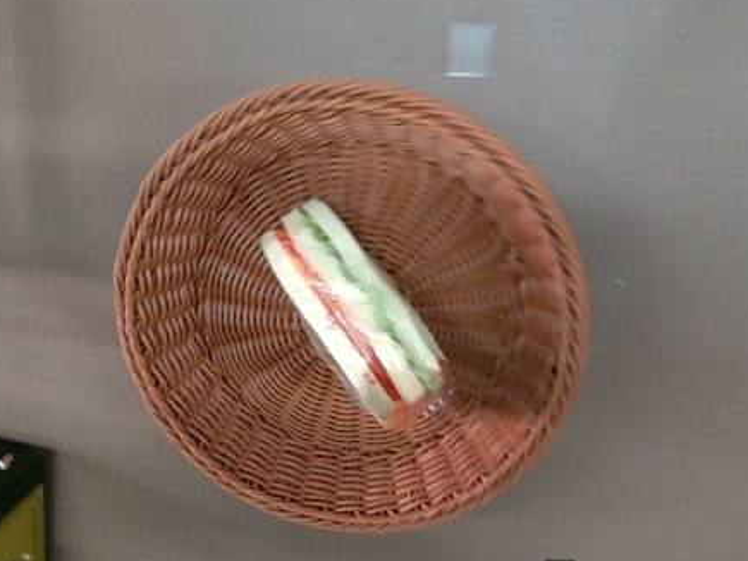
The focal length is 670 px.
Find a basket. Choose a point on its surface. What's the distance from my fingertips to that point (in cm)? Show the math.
Where the fingertips would meet: pixel (342, 542), depth ~ 16.3 cm
Basket: pixel (468, 231), depth ~ 42.8 cm
Ahead = object depth - fingertip depth = 42.8 - 16.3 = 26.5 cm
Right of the fingertips ~ 6.1 cm
Down from the fingertips ~ -11.4 cm
Distance = sqrt(ahead**2 + right**2 + down**2) = sqrt(26.5**2 + 6.1**2 + (-11.4)**2) = 29.5 cm
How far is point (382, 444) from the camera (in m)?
0.49
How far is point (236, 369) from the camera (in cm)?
47.9
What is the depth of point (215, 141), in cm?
38.1
